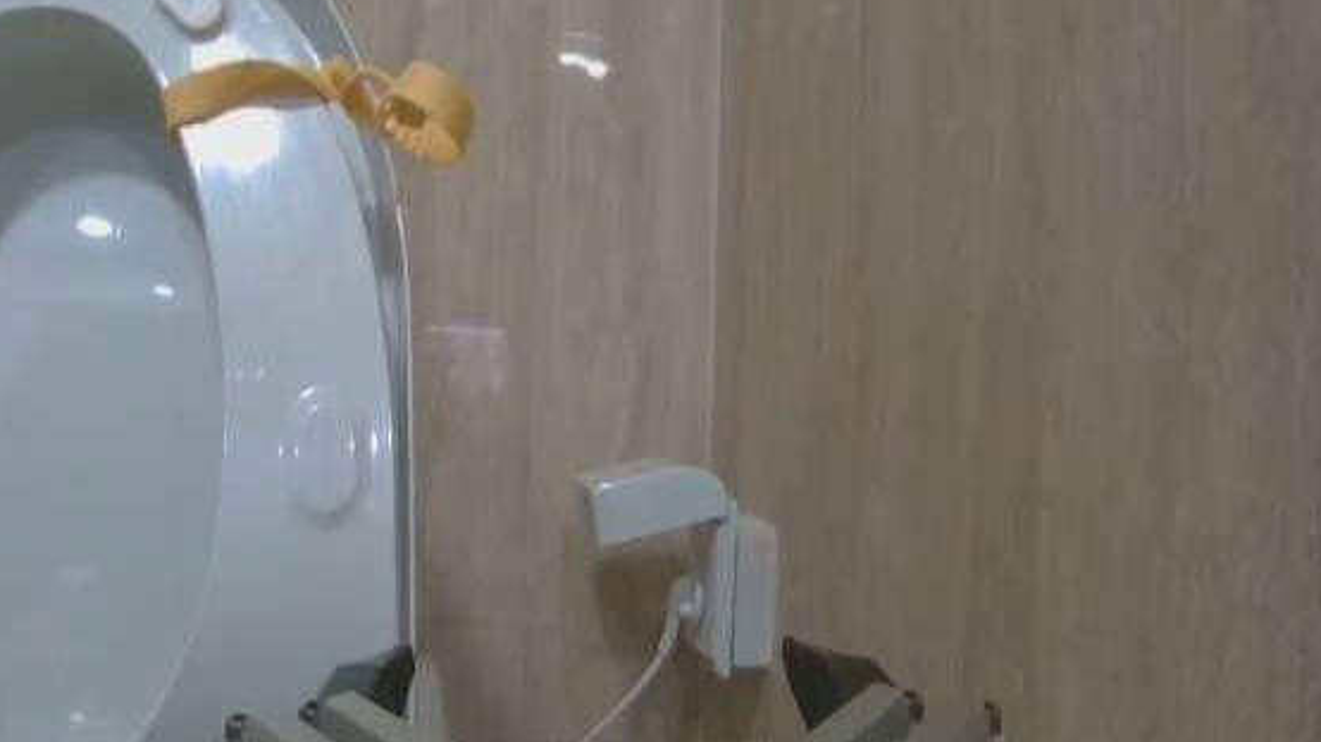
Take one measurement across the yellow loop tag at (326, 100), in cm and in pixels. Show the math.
Physical span ≈ 14.9 cm
Edge pixels: (176, 83), (472, 117)
Span in pixels = √((472 - 176)² + (117 - 83)²) = 298 px
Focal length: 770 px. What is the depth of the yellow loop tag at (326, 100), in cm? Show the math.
Depth = focal length · physical span / span in pixels = 770 · 14.9 / 298 = 38.5 cm
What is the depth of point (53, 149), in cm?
41.4
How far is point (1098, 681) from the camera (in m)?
0.348
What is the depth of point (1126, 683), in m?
0.335
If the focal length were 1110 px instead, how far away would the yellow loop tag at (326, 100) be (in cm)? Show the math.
Depth = focal length · physical span / span in pixels = 1110 · 14.9 / 298 = 55.5 cm
